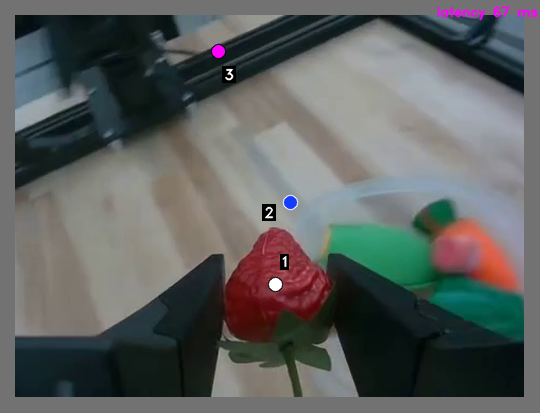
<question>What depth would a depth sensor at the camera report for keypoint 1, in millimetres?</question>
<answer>90</answer>
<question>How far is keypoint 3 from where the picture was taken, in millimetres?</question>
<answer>486</answer>
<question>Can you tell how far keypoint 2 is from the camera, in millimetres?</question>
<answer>348</answer>
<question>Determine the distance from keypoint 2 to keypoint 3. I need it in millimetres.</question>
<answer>272</answer>
